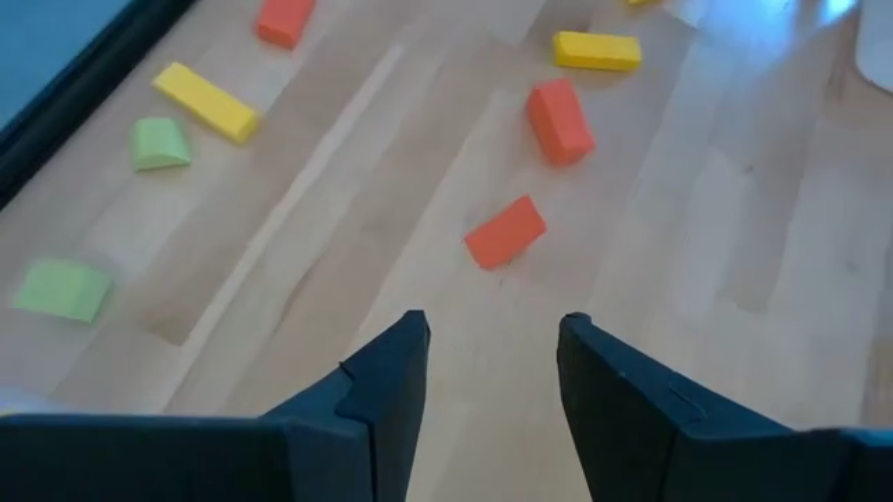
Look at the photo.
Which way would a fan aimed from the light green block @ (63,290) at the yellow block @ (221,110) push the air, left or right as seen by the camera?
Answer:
right
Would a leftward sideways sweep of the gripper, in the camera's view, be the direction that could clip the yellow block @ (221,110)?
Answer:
yes
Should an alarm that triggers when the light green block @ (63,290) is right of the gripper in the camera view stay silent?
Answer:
yes
